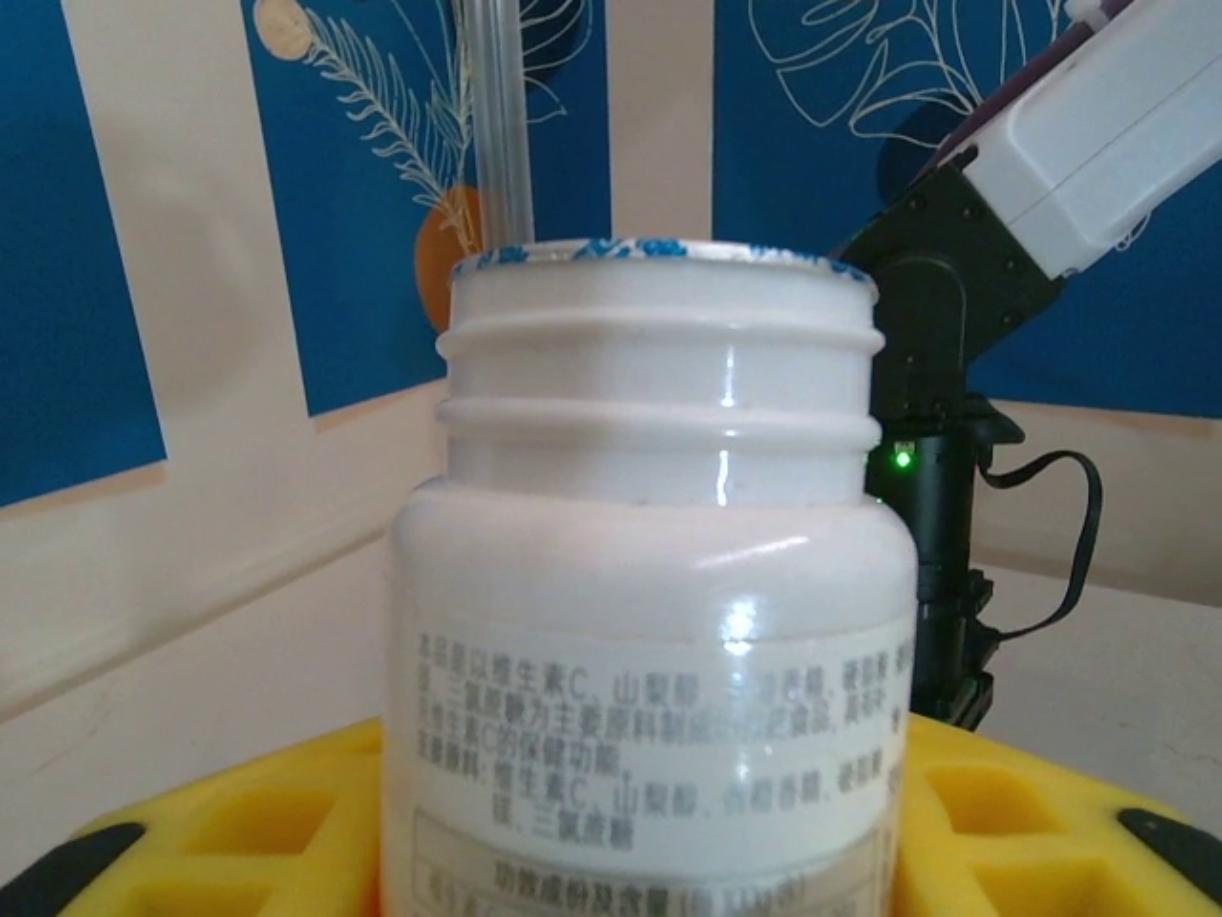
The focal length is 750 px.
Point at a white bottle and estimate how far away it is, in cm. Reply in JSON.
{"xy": [650, 575], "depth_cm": 4.7}
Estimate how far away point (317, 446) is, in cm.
66.1
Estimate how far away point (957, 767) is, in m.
0.066
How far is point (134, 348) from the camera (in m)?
0.519
